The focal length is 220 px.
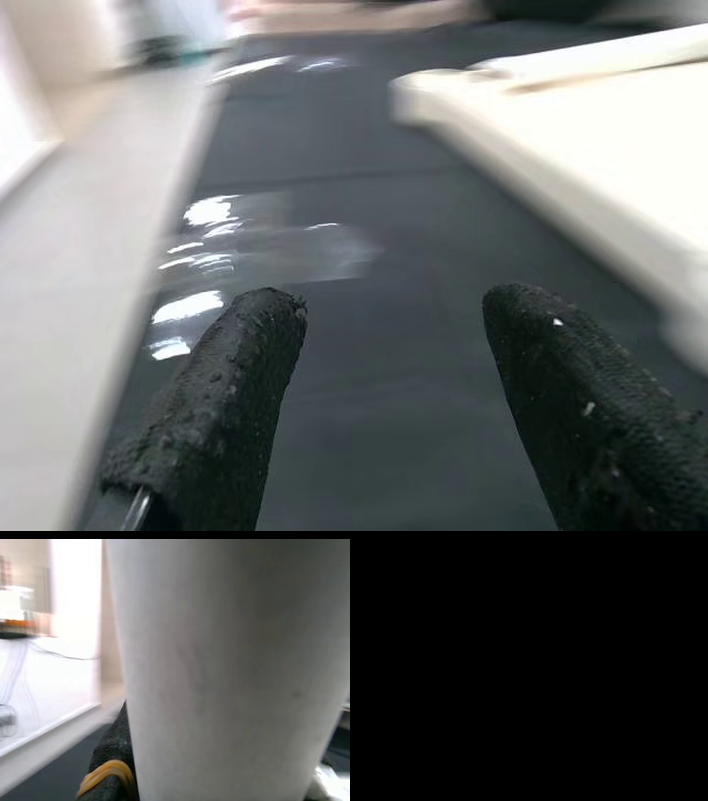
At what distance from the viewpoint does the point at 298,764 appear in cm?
6.1

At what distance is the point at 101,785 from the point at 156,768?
0.016 meters

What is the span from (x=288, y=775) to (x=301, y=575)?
0.053m

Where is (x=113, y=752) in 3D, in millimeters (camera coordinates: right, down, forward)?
(-19, 26, 67)

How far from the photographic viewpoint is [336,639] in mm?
49

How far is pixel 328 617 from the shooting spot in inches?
1.87

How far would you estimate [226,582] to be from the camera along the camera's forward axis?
0.046m

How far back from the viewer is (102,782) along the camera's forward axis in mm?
62

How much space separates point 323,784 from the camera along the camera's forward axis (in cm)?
6.5

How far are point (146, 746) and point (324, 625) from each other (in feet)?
0.180

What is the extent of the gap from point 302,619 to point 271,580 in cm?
1.1

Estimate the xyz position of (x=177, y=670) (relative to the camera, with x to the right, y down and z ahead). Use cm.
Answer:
(0.0, 0.1, 5.4)

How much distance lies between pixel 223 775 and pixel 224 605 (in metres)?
0.045

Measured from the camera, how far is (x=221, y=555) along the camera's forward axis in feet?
0.144

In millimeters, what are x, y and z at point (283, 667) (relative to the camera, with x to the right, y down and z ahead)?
(25, 0, 50)

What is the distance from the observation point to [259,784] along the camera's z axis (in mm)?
61

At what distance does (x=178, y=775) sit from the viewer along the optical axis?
63mm
